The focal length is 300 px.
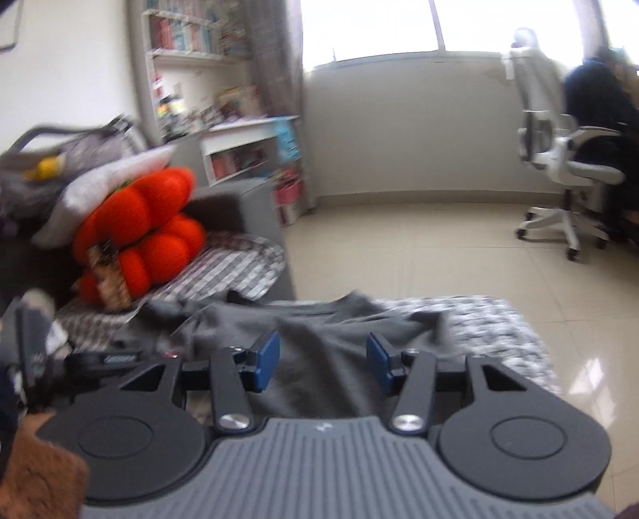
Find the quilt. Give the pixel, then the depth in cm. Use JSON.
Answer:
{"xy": [491, 319], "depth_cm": 32.4}

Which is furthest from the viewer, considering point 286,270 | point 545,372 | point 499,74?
point 499,74

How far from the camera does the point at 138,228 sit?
0.545 meters

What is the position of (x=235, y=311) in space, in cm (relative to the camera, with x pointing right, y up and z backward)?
(-10.8, -5.8, -35.9)

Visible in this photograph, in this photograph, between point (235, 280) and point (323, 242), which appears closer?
point (235, 280)

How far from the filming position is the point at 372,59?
1.640m

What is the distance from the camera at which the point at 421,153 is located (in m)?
1.861

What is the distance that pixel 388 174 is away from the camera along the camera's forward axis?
1999 mm

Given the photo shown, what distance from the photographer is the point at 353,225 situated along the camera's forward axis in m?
1.813

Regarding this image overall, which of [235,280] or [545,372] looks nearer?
[545,372]

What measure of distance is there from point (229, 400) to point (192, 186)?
29.01 inches

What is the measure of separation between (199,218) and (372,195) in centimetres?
154.9

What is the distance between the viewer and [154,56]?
1.049 m

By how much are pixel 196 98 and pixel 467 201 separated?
1.959m

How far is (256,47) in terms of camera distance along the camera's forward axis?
5.304 ft

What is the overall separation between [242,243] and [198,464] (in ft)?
2.363

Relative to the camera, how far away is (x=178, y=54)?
1.166 m

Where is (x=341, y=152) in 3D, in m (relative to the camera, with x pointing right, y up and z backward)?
(0.147, 0.804, -2.017)
